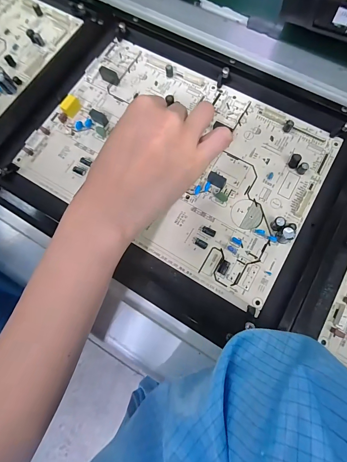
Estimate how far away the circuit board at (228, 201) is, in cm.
28.4
